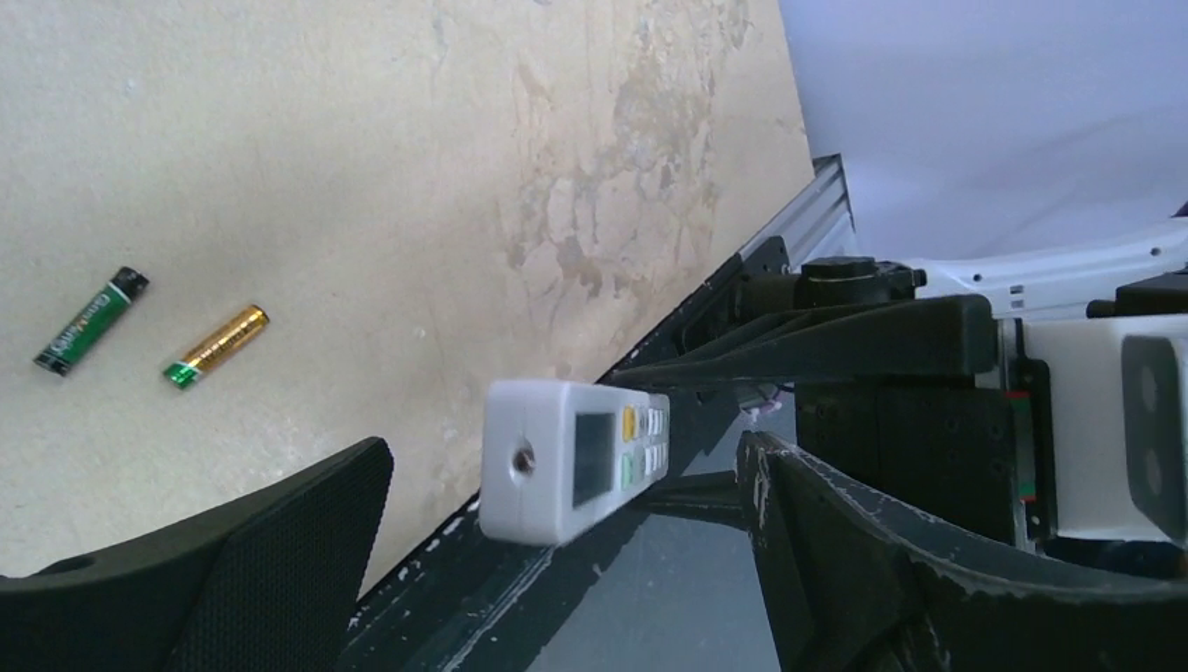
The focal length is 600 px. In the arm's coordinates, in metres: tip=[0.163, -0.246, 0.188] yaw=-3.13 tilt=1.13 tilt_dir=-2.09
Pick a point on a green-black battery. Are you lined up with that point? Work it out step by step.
Green-black battery: pixel (91, 322)
Where the gripper would land if lowered straight down: (570, 439)
Gap right in the picture ≈ -0.074 m
Gap up in the picture ≈ 0.034 m
Picture right, in the arm's axes = (cos(yaw), sin(yaw)) = (cos(-3.13), sin(-3.13)) = (-1.000, -0.012)
Picture up, in the arm's axes = (-sin(yaw), cos(yaw)) = (0.012, -1.000)
Move = gap right × picture right + gap up × picture up = -0.074 × (-1.000, -0.012) + 0.034 × (0.012, -1.000) = (0.074, -0.033) m
New position = tip + move = (0.163, -0.246) + (0.074, -0.033) = (0.237, -0.279) m
Length of the move = √(0.074² + (-0.033)²) = 0.081 m
Lined up (within 0.02 m)? 0.081 ≥ 0.02, so no
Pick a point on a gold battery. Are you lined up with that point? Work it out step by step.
Gold battery: pixel (216, 346)
Where the gripper would land if lowered straight down: (570, 439)
Gap right in the picture ≈ -0.035 m
Gap up in the picture ≈ 0.026 m
Picture right, in the arm's axes = (cos(yaw), sin(yaw)) = (cos(-3.13), sin(-3.13)) = (-1.000, -0.012)
Picture up, in the arm's axes = (-sin(yaw), cos(yaw)) = (0.012, -1.000)
Move = gap right × picture right + gap up × picture up = -0.035 × (-1.000, -0.012) + 0.026 × (0.012, -1.000) = (0.035, -0.026) m
New position = tip + move = (0.163, -0.246) + (0.035, -0.026) = (0.198, -0.272) m
Length of the move = √(0.035² + (-0.026)²) = 0.044 m
Lined up (within 0.02 m)? 0.044 ≥ 0.02, so no
